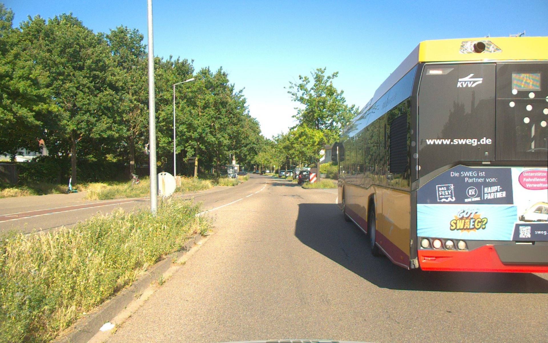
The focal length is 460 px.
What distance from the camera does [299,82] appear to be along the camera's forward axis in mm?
41770

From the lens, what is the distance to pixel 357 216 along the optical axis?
439 inches

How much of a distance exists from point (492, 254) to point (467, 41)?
232 cm

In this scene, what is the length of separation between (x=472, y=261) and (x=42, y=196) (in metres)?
30.9

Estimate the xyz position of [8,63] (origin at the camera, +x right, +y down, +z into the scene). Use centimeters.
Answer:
(-1511, -558, 2573)

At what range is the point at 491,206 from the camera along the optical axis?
16.9ft

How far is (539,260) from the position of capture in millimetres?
5140

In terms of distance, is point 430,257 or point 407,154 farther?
point 407,154

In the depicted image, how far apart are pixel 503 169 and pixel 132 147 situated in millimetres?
47961

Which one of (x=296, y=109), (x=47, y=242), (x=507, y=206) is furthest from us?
(x=296, y=109)

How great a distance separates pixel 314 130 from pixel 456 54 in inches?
1440

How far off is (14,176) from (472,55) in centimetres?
3671

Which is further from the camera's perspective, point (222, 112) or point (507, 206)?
point (222, 112)

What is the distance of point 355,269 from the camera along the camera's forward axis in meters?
7.38

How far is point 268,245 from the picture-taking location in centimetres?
961

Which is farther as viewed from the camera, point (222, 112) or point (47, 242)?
point (222, 112)

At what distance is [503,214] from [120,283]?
4286mm

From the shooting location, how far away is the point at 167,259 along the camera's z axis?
24.2ft

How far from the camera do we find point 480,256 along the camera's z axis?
5177 mm

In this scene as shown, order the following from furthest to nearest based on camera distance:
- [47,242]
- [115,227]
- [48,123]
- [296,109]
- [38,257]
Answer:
[296,109]
[48,123]
[115,227]
[47,242]
[38,257]

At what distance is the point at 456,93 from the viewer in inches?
206

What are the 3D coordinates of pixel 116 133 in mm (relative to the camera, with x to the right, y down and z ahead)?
(-14750, -3073, 42070)

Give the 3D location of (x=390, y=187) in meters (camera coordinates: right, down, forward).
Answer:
(1.71, 0.27, 7.02)
